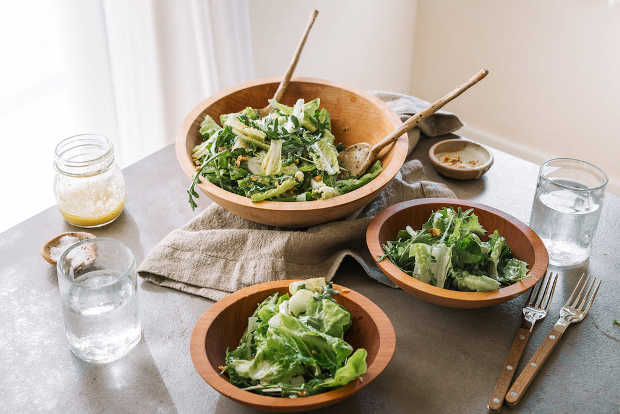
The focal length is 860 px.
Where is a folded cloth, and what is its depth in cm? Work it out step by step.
Pixel: (286, 250)
Edges: (148, 280), (460, 126)
Size in the image = sqrt((460 - 148)**2 + (280 - 126)**2) = 348 px
Actual size ~ 42.3 cm
Distance from the camera = focal length * actual size / size in the image = 860 * 42.3 / 348 = 104.5 cm
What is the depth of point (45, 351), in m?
0.943
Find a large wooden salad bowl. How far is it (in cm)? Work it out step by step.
Pixel: (344, 128)
Edges: (177, 150), (408, 143)
Size in the image = sqrt((408 - 177)**2 + (150 - 143)**2) = 231 px
Actual size ~ 31.1 cm
Distance from the camera = focal length * actual size / size in the image = 860 * 31.1 / 231 = 115.8 cm
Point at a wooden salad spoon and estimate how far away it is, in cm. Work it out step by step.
Pixel: (369, 153)
Edges: (342, 166), (488, 70)
Size in the image = sqrt((488 - 342)**2 + (166 - 70)**2) = 175 px
Actual size ~ 22.4 cm
Distance from the camera = focal length * actual size / size in the image = 860 * 22.4 / 175 = 110.1 cm
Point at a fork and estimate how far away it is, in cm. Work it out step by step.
Pixel: (554, 337)
Edges: (507, 404), (595, 277)
Size in the image = sqrt((595 - 507)**2 + (404 - 277)**2) = 155 px
Actual size ~ 16.6 cm
Distance from the camera = focal length * actual size / size in the image = 860 * 16.6 / 155 = 92.1 cm
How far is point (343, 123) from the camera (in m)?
1.212
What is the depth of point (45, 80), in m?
1.490
